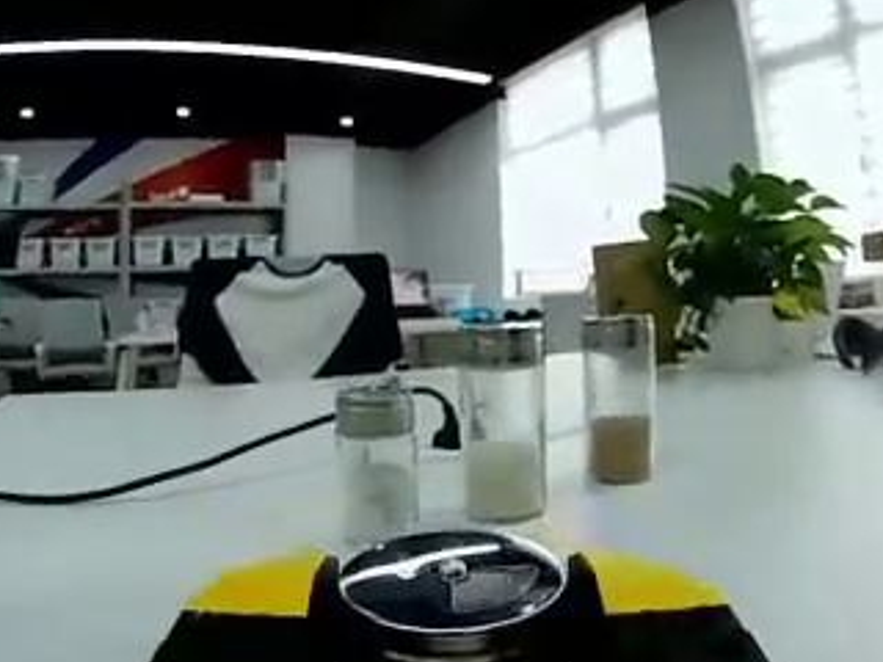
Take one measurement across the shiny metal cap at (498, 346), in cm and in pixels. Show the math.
Actual size ≈ 4.8 cm
Endpoints: (462, 346), (542, 346)
Size in pixels = 542 − 462 = 80 px
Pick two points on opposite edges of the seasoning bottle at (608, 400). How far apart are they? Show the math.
Actual size ≈ 4.9 cm
Endpoints: (585, 402), (651, 398)
Size in pixels = √((651 − 585)² + (402 − 398)²) = 66 px
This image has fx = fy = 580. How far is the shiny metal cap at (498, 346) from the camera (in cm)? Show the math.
Distance from the camera = focal length × actual size / size in pixels = 580 × 4.8 / 80 = 34.8 cm
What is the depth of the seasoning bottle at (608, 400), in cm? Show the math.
Distance from the camera = focal length × actual size / size in pixels = 580 × 4.9 / 66 = 43.1 cm
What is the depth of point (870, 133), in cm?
196.6
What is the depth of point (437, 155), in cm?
535.5
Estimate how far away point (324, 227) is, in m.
5.119
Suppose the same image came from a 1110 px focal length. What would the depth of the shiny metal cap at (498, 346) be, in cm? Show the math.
Distance from the camera = focal length × actual size / size in pixels = 1110 × 4.8 / 80 = 66.6 cm
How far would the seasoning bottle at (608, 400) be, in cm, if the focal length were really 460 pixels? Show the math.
Distance from the camera = focal length × actual size / size in pixels = 460 × 4.9 / 66 = 34.2 cm
